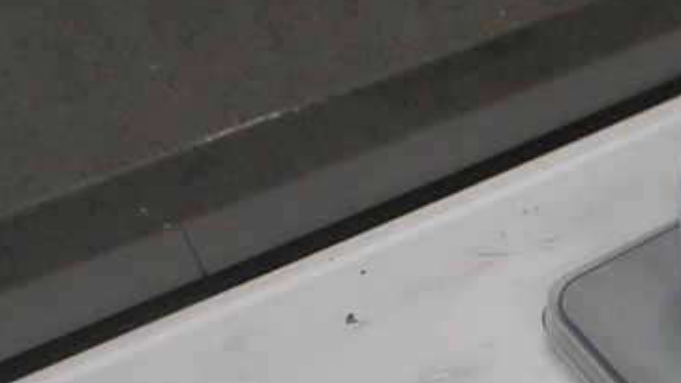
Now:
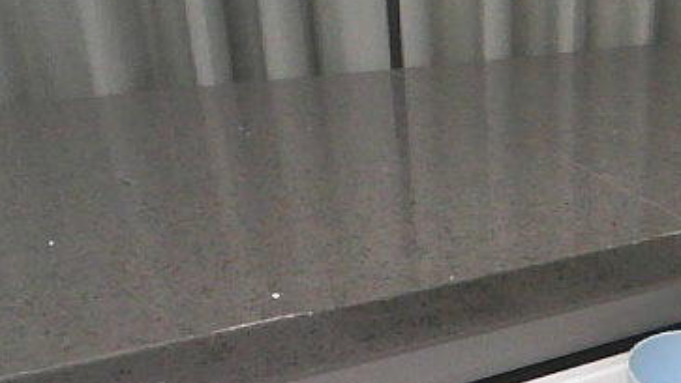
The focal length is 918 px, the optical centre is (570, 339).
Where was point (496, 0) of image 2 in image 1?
out of view
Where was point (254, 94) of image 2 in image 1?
out of view
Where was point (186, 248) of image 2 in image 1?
[142, 15]
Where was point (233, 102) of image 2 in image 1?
out of view
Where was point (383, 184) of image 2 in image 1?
out of view
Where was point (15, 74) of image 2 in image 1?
out of view
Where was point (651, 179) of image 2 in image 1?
out of view
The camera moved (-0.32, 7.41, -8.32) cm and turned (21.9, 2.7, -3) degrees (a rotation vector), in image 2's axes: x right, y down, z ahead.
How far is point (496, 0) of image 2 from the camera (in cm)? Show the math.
Match in image 1: out of view, so can't triangulate
Depth by eye ~ 122.1 cm
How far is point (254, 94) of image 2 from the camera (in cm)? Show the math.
Match in image 1: out of view, so can't triangulate
Depth by eye ~ 104.8 cm
